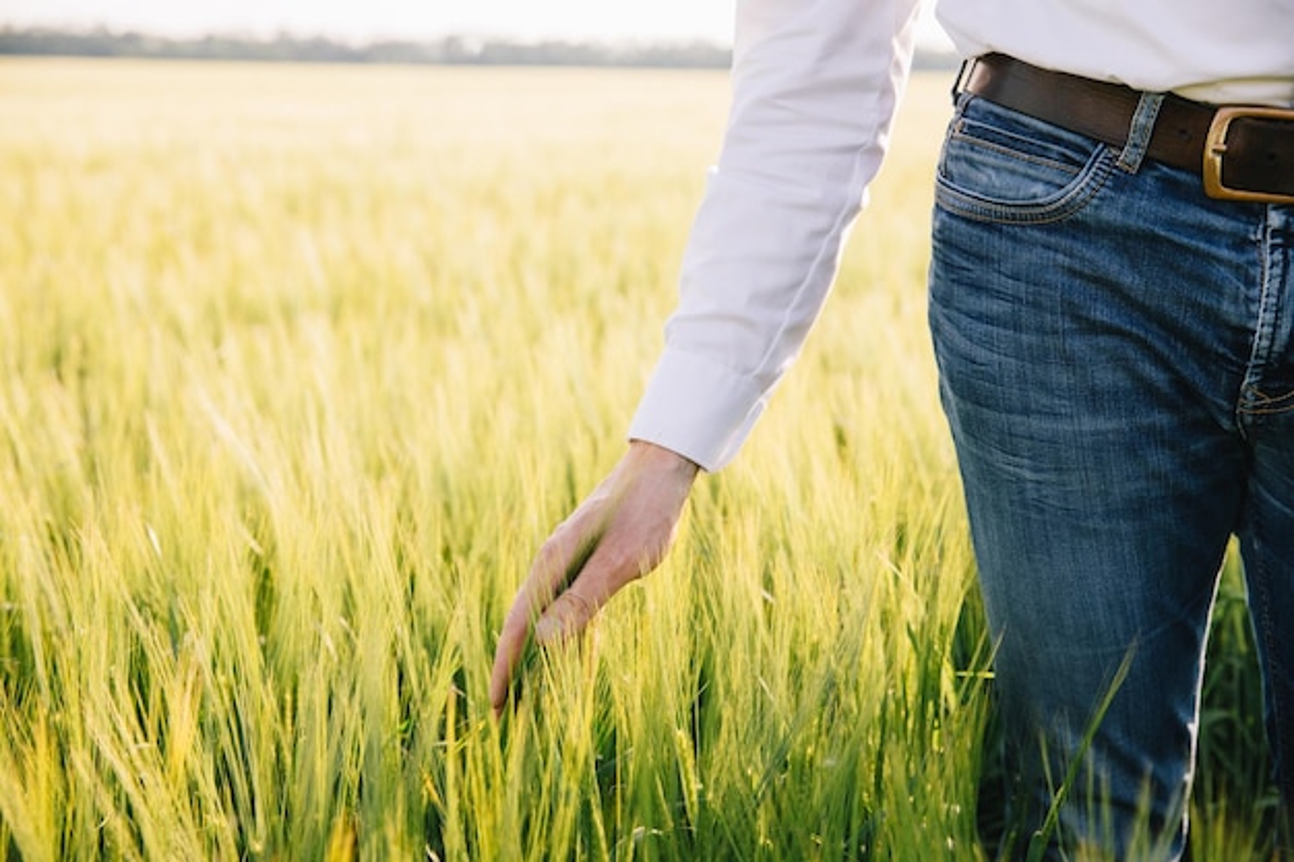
Edge to edge, the shirt cuff spans 0.09 meters.
Along its longest axis, the belt loop at pixel (x=1140, y=131) measures 0.06 meters.
